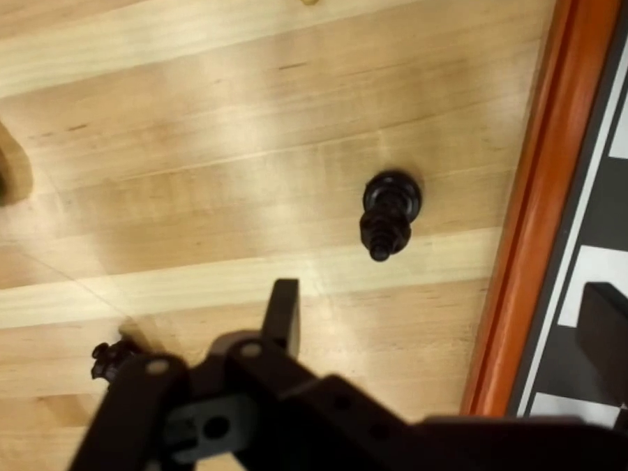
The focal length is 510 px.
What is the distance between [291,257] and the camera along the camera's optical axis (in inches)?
10.60

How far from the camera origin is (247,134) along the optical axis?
253mm

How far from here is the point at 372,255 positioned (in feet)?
0.629

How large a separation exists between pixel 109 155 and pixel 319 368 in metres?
0.161

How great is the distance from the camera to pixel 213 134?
257 millimetres

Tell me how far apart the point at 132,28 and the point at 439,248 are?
0.592 ft

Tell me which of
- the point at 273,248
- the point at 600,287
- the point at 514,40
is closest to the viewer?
the point at 600,287

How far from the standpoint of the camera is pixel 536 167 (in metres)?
0.213

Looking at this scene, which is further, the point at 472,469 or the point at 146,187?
the point at 146,187

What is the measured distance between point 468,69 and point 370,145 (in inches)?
2.15

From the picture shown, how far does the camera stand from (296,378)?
3.96 inches

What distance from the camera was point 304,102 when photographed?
0.792ft

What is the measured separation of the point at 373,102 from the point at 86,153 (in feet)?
0.504

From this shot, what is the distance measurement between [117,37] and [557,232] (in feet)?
0.731

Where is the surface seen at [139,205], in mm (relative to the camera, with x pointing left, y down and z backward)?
(92, -16, -280)

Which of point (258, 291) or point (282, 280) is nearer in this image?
point (282, 280)

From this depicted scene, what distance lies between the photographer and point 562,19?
0.643ft

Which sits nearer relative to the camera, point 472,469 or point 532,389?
point 472,469

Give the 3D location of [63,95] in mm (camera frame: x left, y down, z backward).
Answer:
(127, -71, -269)

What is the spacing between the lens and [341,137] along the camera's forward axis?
0.797ft

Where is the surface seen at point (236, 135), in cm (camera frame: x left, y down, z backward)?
(3.8, -4.9, -25.5)

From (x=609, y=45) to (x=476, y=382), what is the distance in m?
0.164

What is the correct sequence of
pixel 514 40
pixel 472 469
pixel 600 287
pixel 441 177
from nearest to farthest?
pixel 472 469
pixel 600 287
pixel 514 40
pixel 441 177
